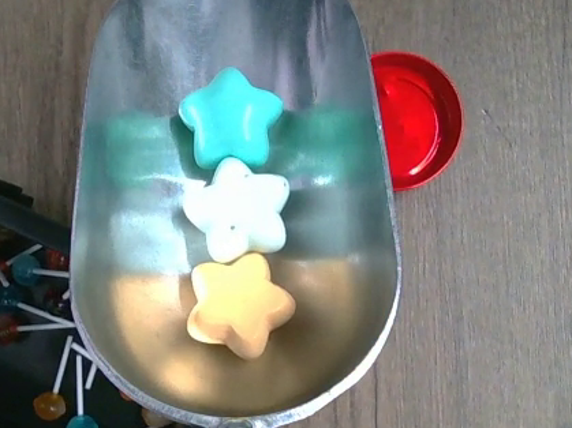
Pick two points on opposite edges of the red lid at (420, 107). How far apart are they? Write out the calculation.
True size ≈ 5.8 cm
Edges: (411, 53), (432, 177)
Size in pixels = sqrt((432 - 411)^2 + (177 - 53)^2) = 126 px
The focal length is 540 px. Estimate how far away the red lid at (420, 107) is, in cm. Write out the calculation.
Depth = focal length * true size / size in pixels = 540 * 5.8 / 126 = 24.9 cm
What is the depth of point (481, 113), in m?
0.256
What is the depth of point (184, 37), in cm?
12.5
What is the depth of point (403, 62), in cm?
25.1
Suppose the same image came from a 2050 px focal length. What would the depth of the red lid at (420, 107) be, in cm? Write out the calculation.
Depth = focal length * true size / size in pixels = 2050 * 5.8 / 126 = 94.4 cm
